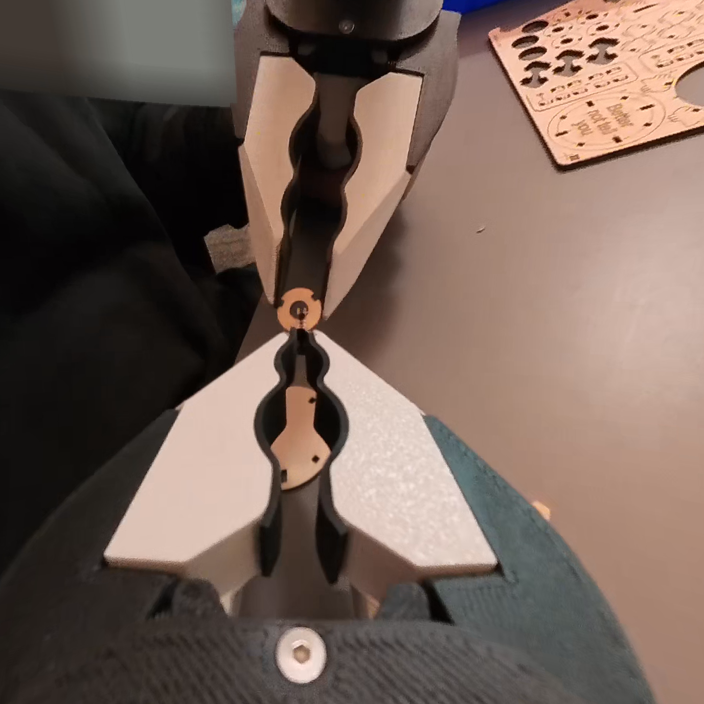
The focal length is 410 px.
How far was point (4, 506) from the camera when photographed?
0.557 ft

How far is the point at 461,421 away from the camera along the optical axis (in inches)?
7.01

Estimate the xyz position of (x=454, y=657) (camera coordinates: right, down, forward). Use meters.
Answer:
(0.012, 0.037, 0.050)

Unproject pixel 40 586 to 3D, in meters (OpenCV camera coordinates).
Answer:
(-0.046, 0.034, 0.054)

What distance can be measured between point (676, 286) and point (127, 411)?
0.879ft

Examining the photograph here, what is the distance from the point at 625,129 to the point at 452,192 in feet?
0.297

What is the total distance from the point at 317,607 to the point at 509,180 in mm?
243

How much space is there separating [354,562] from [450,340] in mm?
146

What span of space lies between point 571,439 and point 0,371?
25.6cm

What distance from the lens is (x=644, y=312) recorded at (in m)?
0.186

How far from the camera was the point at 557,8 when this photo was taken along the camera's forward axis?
34.0 centimetres

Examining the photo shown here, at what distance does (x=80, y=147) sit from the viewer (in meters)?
0.240

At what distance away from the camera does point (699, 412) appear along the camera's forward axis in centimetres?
15.9

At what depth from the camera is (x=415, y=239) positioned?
248 mm

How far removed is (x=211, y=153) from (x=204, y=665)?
32.9 centimetres

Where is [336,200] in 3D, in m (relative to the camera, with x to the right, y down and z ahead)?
(-0.011, -0.088, 0.246)

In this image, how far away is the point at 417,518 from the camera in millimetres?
72

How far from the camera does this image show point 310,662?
0.051 m
